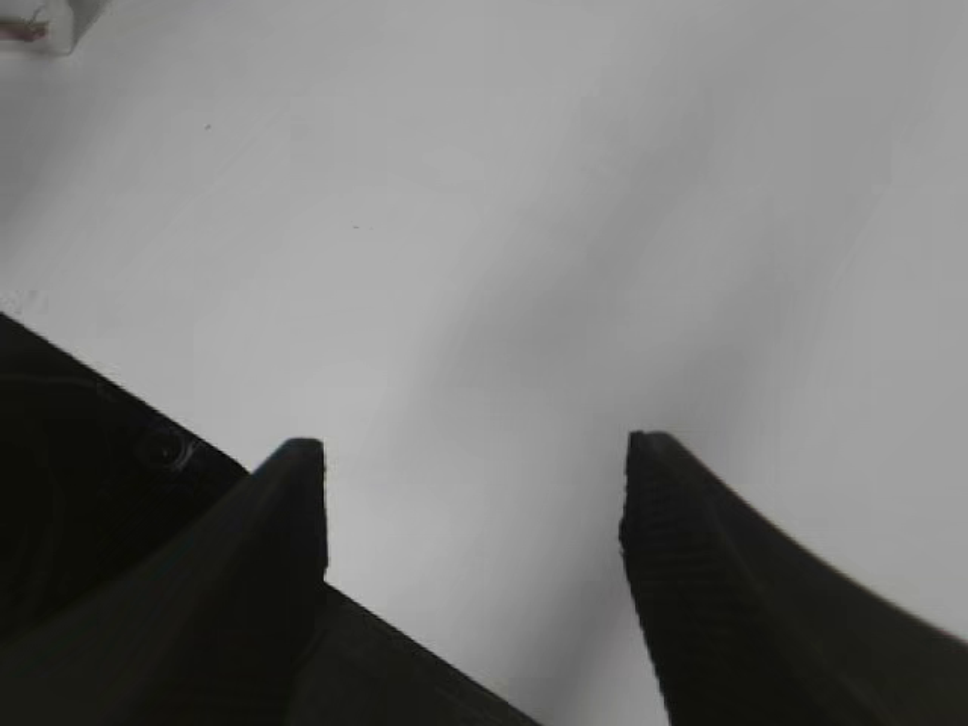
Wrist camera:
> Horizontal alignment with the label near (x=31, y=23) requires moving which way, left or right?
Left.
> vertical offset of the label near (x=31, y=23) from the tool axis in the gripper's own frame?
Up by 6.1 cm.
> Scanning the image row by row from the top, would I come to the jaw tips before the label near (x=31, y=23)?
No.
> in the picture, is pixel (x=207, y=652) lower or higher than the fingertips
Lower.
